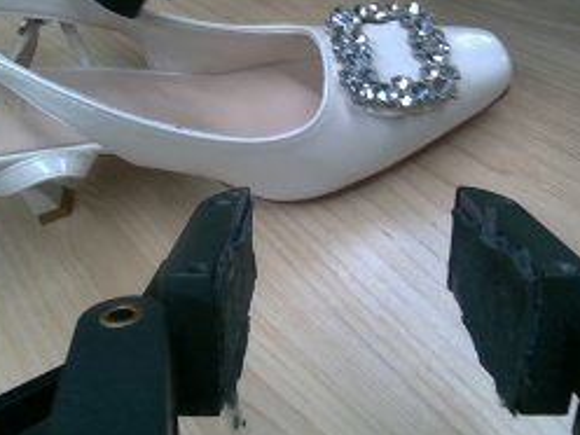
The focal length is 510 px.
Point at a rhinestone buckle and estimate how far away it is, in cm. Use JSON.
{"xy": [401, 97], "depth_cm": 17.2}
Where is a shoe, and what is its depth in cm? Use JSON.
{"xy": [281, 111], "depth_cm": 20.8}
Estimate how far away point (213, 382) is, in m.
0.07
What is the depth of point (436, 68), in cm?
17.7
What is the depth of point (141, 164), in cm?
18.6
